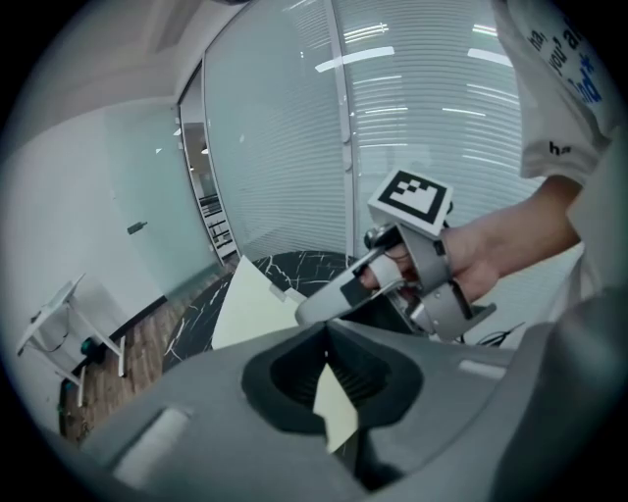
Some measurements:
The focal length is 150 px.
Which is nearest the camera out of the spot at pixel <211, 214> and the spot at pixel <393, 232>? spot at pixel <393, 232>
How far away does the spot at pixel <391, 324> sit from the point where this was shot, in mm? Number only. 135
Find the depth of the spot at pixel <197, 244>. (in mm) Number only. 1602
